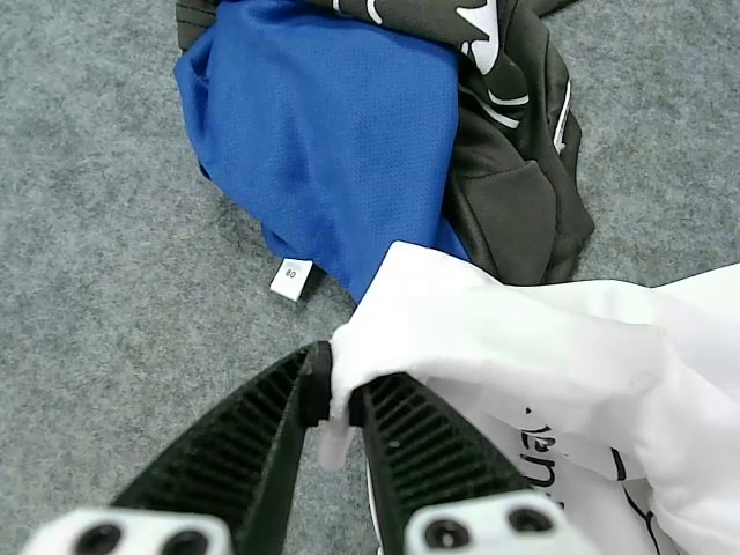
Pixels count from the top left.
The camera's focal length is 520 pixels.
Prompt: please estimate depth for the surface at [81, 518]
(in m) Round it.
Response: Looks like 0.07 metres.

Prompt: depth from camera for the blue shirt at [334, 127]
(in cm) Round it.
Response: Maybe 18 centimetres.

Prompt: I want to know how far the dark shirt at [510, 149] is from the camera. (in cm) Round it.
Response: Depth: 20 centimetres.

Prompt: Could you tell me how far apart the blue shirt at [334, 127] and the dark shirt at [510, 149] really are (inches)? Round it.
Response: Estimated: 3 inches.

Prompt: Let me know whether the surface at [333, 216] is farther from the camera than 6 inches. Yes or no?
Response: yes

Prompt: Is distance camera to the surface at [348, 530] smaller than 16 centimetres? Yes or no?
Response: no

